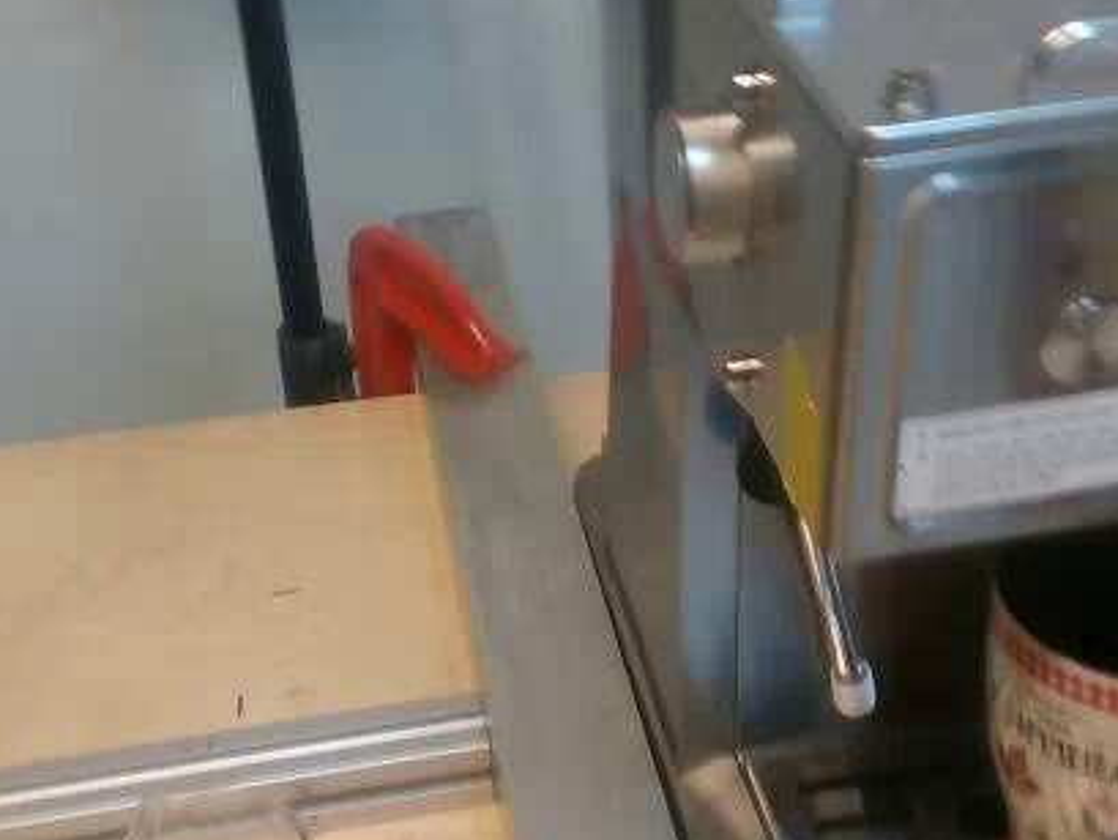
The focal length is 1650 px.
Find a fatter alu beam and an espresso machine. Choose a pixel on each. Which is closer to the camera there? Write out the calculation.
Fatter alu beam: at (509, 554), depth ≈ 62.8 cm
Espresso machine: at (1018, 119), depth ≈ 29.3 cm
Comparison: 29.3 < 62.8
Answer: espresso machine
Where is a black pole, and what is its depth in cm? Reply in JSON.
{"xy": [261, 61], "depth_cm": 95.2}
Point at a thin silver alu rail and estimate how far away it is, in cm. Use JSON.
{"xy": [362, 753], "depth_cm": 58.4}
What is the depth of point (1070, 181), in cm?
30.2
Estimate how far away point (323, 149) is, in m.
1.278
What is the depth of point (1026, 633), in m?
0.426
